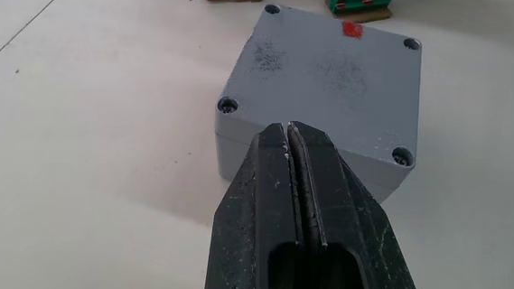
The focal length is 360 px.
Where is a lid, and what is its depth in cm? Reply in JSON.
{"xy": [331, 80], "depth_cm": 13.6}
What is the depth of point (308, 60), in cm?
14.2
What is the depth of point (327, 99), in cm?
13.0
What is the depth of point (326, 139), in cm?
8.4
